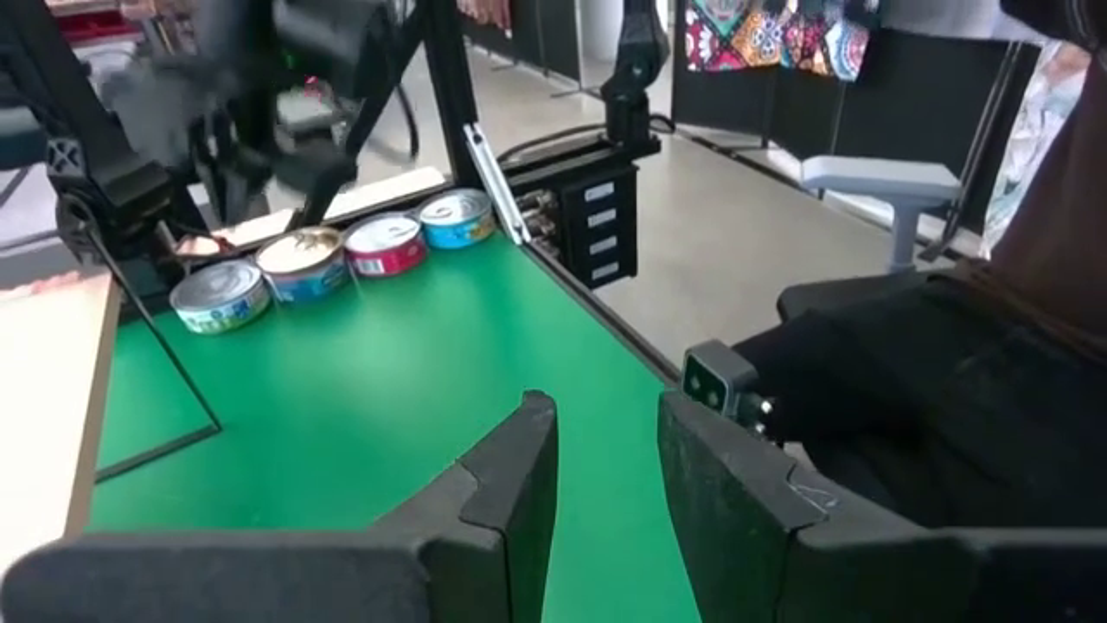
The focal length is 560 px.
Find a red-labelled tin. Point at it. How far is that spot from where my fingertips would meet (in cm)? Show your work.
Where the fingertips would meet: pixel (610, 415), depth ≈ 11.0 cm
Red-labelled tin: pixel (386, 248), depth ≈ 58.2 cm
Ahead = object depth - fingertip depth = 58.2 - 11.0 = 47.2 cm
Right of the fingertips ≈ -18.9 cm
Down from the fingertips ≈ -9.1 cm
Straight-line distance = √(ahead² + right² + down²) = √(47.2² + (-18.9)² + (-9.1)²) = 51.7 cm
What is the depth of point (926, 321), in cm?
61.4
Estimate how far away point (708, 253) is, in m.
2.056
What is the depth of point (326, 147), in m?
0.437
